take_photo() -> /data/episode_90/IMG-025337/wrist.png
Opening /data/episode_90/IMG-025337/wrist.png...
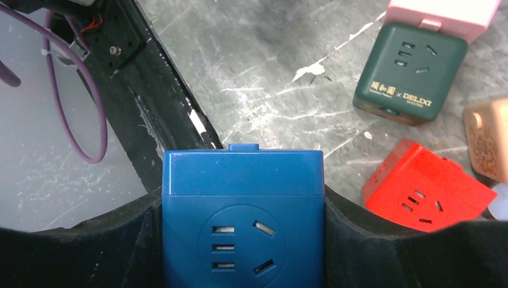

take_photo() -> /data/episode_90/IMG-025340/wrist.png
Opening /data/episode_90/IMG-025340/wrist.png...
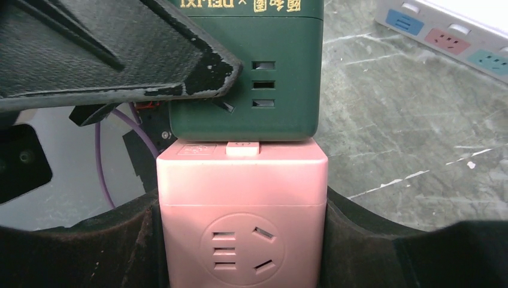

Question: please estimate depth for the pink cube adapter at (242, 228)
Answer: about 0.09 m

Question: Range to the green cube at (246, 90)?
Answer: about 0.09 m

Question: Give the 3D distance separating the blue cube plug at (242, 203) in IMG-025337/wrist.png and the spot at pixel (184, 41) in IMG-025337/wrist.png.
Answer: about 0.26 m

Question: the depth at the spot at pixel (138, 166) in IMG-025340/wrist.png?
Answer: about 0.38 m

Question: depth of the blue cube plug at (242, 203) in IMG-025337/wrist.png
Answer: about 0.09 m

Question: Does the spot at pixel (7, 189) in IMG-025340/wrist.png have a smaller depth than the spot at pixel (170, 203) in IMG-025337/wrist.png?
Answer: no

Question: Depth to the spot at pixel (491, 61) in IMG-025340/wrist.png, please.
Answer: about 0.23 m

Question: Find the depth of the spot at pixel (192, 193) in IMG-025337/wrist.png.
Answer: about 0.09 m

